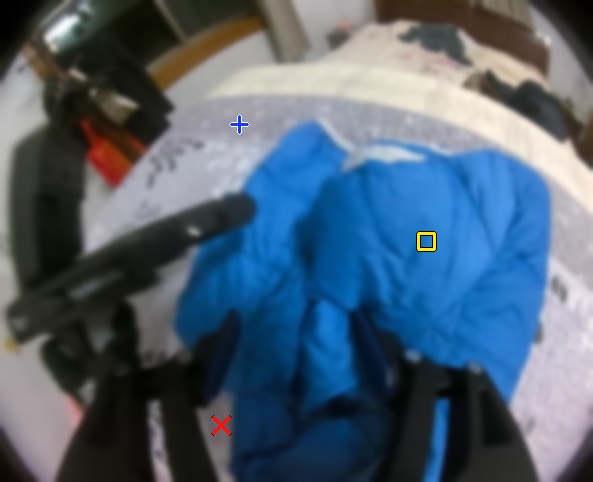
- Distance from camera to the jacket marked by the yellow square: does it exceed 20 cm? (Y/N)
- N
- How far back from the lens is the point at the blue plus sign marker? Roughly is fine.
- approx. 36 cm
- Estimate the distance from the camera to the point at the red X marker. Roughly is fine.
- approx. 16 cm
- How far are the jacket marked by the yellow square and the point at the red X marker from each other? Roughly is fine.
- approx. 23 cm
